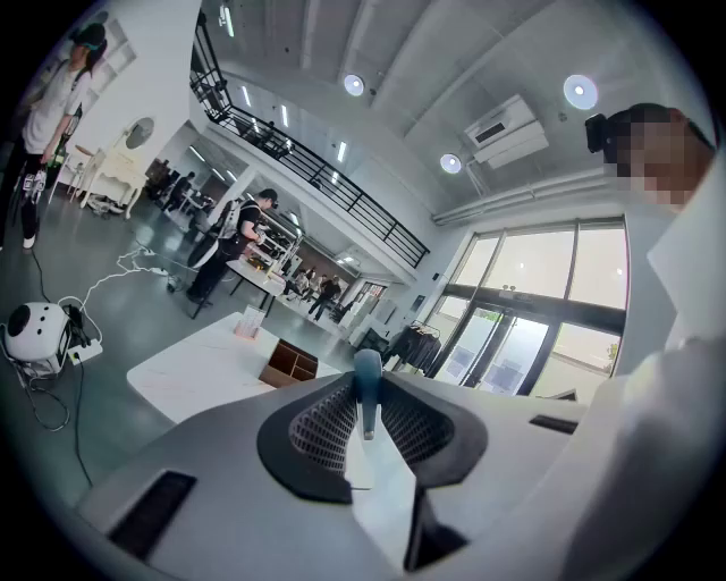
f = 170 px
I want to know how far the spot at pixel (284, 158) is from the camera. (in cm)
The spot at pixel (284, 158) sits about 400.3 centimeters away.

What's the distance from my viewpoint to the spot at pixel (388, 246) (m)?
About 4.414 meters.

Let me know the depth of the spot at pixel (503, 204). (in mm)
About 2946 millimeters from the camera.

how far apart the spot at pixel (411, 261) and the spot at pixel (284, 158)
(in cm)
It's about 485.3 centimeters.

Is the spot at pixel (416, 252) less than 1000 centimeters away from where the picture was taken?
Yes.

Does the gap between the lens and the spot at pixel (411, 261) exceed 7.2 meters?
No.

